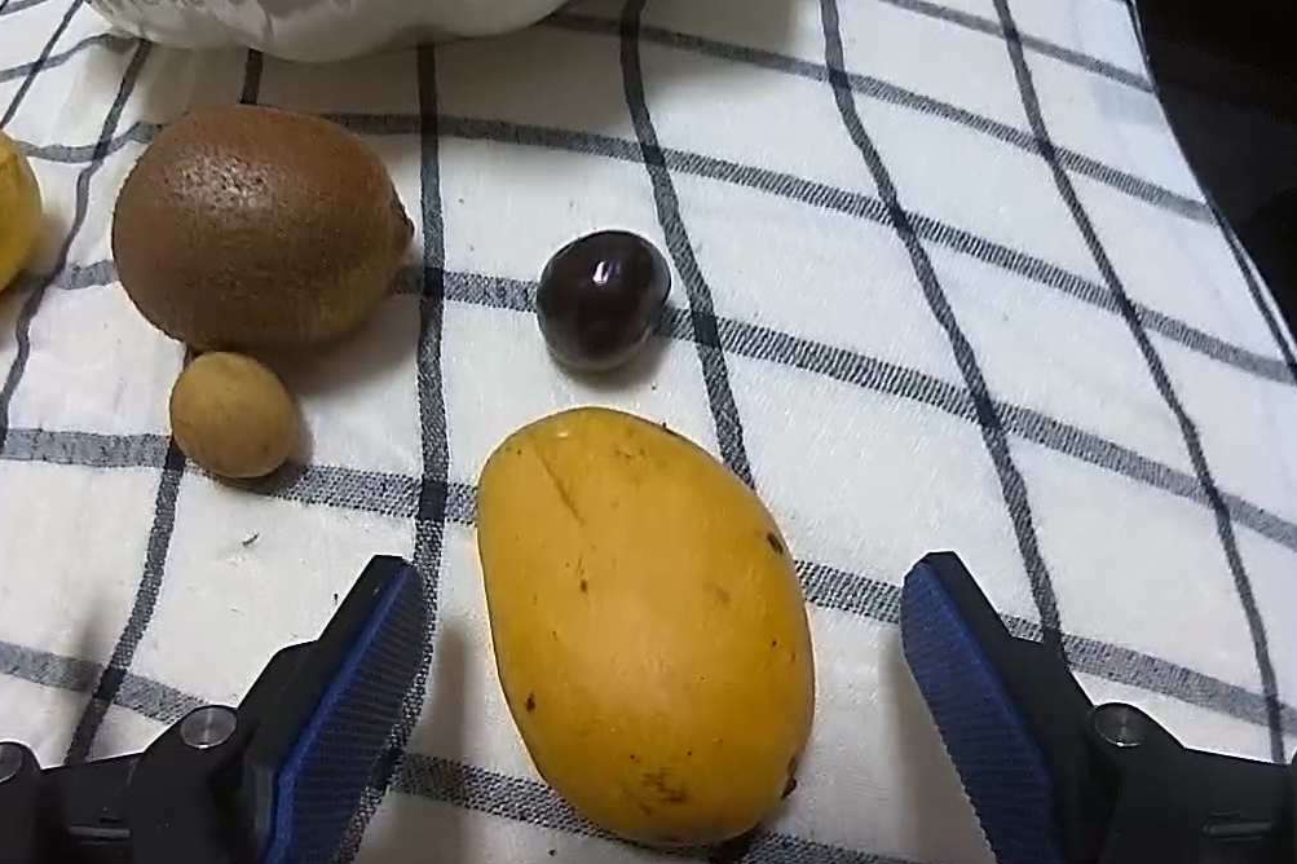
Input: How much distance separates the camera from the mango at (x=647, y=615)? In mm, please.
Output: ~106 mm
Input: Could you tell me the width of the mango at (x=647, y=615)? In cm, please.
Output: ~4.7 cm
